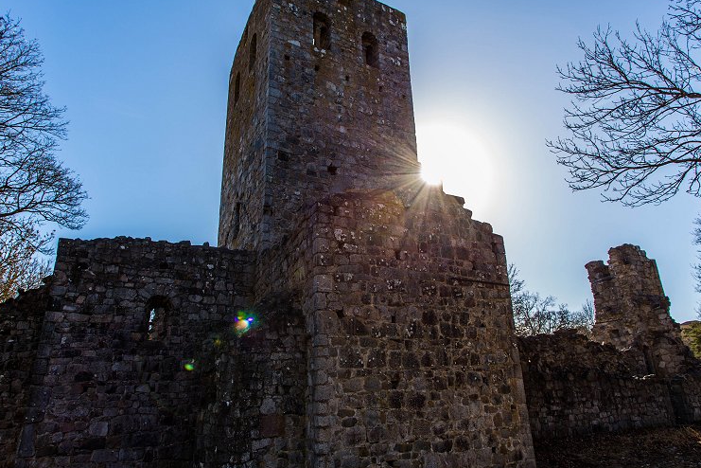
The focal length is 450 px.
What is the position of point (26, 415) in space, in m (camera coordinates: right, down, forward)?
(-5.48, 3.06, 7.33)

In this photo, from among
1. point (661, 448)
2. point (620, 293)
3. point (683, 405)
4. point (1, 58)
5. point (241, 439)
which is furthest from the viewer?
point (620, 293)

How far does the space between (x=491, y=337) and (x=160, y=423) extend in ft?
20.4

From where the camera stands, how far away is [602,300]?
16.9 meters

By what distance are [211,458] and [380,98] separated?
11563mm

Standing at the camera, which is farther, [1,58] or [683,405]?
[683,405]

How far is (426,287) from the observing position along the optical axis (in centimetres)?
744

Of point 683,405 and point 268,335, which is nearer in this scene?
point 268,335

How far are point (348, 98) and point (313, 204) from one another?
7585 millimetres

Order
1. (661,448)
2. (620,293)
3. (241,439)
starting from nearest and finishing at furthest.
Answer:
(241,439)
(661,448)
(620,293)

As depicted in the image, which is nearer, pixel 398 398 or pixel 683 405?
pixel 398 398

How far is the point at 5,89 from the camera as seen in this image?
7.76m

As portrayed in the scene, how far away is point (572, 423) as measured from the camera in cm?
1045

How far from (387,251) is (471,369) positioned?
7.81 ft

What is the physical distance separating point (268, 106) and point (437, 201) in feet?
20.3

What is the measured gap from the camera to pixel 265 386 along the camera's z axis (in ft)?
20.1

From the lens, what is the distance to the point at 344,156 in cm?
1286

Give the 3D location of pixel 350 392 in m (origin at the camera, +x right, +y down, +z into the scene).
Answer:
(0.00, 2.23, 6.21)

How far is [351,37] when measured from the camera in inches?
578

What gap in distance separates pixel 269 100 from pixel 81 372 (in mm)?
7925

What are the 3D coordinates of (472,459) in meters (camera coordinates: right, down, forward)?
(1.87, 3.46, 6.81)

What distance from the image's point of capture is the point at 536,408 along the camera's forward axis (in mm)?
10065

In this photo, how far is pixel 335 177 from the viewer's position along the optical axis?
12491 millimetres
